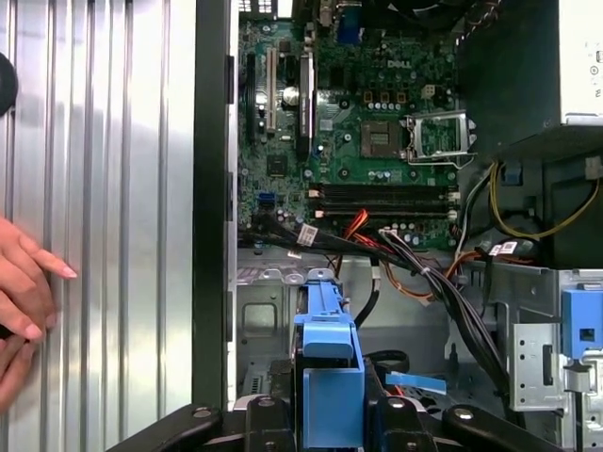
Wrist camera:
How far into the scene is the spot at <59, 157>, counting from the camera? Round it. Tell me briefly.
About 0.39 meters.
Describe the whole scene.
An open computer case is seen from above, with a green Dell circuit board, bundles of cables and metal brackets inside. A gripper with blue and black parts reaches in from the bottom edge. To the left is a ridged silver surface with a person's hand at its edge.
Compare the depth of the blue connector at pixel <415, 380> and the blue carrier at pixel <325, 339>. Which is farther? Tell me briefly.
Farther: the blue connector
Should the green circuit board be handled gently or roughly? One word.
Gently
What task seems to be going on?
A gripper seems to be working on the inside of an open desktop computer, perhaps to assemble it or take it apart.
